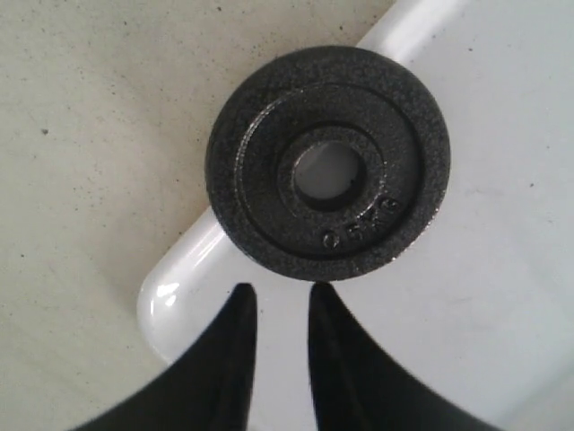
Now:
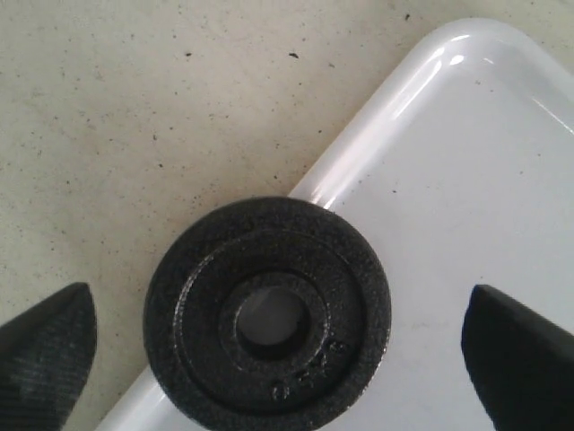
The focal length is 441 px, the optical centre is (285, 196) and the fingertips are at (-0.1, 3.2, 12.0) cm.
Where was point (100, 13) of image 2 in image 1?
out of view
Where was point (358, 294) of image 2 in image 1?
[418, 155]
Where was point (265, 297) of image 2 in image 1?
[321, 153]
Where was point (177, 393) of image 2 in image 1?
[236, 232]
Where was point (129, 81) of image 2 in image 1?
out of view
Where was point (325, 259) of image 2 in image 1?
[388, 117]
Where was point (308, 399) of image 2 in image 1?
[356, 248]
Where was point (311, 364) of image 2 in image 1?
[362, 217]
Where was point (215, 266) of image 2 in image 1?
[276, 116]
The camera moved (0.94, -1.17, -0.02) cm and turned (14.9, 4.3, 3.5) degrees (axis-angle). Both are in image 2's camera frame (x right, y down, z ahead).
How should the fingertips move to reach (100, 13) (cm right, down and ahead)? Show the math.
In image 1: out of view, so can't triangulate
Depth ≈ 18.3 cm
Right of the camera = (x - centre x) * depth / focal length = (100 - 285) * 18.3 / 441 = -7.7 cm
Down from the camera = (y - centre y) * depth / focal length = (13 - 196) * 18.3 / 441 = -7.6 cm
Offset = (right, down, depth) - fingertips = (-7.7, -7.6, 18.3) - (-0.1, 3.2, 12.0) = (-7.6, -10.8, 6.3) cm
Would the fingertips close on that exact spot? no
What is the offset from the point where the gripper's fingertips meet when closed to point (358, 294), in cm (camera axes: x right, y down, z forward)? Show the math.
In image 1: (418, 155)
Lens distortion: small
Without the rotation = (418, 155) rotated by (-14.9, -4.3, -3.5) degrees = (384, 263)
Disparity in y = 263 - 294 = -31 px
Pixels from centre = 263 - 196 = 67 px
Depth = (focal length * move down - pixels from centre * move ahead) / disparity = (441 * (-1.17) - 67 * (-0.02)) / (-31) = (-515.97 - (-1.34)) / (-31) = -514.63 / (-31) = 16.6 cm
Right of the camera = (x - centre x) * depth / focal length = (358 - 285) * 16.6 / 441 = 2.7 cm
Down from the camera = (y - centre y) * depth / focal length = (294 - 196) * 16.6 / 441 = 3.7 cm
Offset = (right, down, depth) - fingertips = (2.7, 3.7, 16.6) - (-0.1, 3.2, 12.0) = (2.8, 0.5, 4.6) cm
Would the fingertips close on that exact spot? no
